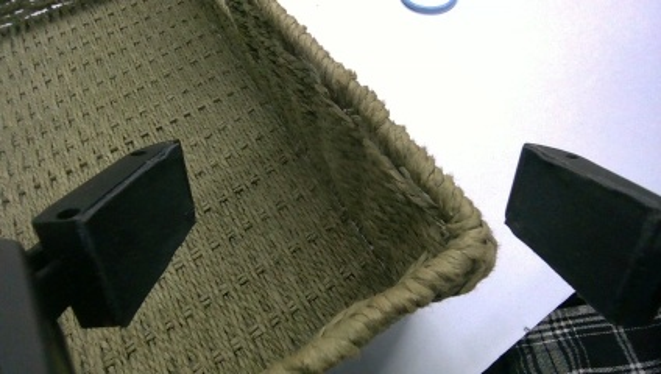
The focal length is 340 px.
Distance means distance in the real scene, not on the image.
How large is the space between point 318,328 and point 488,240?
129 millimetres

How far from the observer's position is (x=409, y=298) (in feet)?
0.22

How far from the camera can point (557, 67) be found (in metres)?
0.25

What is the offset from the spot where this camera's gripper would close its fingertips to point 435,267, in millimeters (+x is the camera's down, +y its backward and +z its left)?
(21, 40, -16)

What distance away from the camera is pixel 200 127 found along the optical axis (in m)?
0.24

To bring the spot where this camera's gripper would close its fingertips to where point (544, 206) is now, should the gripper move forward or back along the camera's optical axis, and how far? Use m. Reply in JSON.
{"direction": "back", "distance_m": 0.029}

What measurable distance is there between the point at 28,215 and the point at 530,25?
15.35 inches

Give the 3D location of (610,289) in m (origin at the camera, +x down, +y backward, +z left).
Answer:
(0.020, -0.066, -0.055)

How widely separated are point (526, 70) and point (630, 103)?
0.234ft

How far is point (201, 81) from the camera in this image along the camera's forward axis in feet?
0.85

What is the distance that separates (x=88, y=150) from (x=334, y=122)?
0.21 meters

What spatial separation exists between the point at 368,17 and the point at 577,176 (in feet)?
0.85

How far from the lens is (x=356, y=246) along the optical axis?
194 mm

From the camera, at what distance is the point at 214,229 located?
204mm

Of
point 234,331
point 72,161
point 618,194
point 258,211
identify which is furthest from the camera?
point 72,161

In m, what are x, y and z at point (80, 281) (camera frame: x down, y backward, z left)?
(0.017, -0.061, 0.046)

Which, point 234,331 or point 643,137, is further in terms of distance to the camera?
point 643,137

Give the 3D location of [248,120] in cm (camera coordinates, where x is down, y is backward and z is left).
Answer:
(-4.7, -24.0, 5.8)

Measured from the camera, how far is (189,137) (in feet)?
0.77

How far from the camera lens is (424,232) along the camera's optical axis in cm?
8.9

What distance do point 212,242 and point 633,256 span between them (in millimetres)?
188

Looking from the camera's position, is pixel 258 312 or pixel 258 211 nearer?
pixel 258 312

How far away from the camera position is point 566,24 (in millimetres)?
273

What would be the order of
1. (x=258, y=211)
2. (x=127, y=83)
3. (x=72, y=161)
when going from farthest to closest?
(x=127, y=83) > (x=72, y=161) > (x=258, y=211)

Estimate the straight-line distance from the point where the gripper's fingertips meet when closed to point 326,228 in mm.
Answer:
98

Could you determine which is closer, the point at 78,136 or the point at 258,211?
the point at 258,211

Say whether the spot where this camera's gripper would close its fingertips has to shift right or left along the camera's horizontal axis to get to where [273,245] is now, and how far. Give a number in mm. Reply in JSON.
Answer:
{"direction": "left", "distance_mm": 38}
